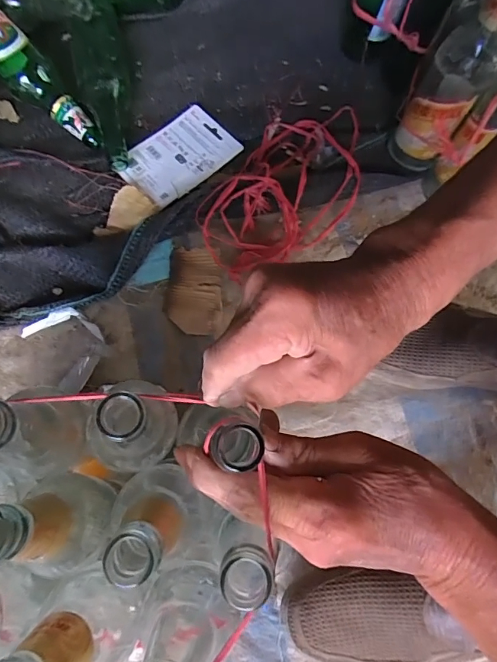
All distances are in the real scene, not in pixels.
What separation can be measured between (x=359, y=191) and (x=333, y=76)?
20.8 centimetres

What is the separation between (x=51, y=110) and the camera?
0.57m

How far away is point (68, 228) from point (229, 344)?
0.42 meters

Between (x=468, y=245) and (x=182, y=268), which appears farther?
(x=182, y=268)

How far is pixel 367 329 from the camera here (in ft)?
0.74

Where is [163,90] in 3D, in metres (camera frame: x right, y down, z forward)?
(-0.128, -0.360, 0.631)

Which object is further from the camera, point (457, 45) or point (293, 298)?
point (457, 45)

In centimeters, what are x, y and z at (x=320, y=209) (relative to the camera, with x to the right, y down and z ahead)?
(9.6, -16.2, 56.3)

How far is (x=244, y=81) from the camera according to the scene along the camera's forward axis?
634 millimetres

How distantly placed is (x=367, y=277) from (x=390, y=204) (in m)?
0.40

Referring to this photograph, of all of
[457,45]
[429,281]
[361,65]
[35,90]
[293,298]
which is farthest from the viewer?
[361,65]

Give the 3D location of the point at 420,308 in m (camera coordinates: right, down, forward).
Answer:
(0.097, -0.013, 0.239)

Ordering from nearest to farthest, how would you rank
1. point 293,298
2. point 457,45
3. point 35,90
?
point 293,298
point 457,45
point 35,90

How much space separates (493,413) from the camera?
497 mm

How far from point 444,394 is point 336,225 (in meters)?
0.25

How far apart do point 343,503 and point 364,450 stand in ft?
0.12

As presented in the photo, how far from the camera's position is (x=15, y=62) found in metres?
0.59

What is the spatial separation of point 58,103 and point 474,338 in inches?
23.63

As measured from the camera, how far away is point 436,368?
0.46 metres

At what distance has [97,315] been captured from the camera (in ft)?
1.69

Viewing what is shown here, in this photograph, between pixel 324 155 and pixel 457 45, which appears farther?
pixel 324 155

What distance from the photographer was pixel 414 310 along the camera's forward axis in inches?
9.37

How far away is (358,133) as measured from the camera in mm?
601
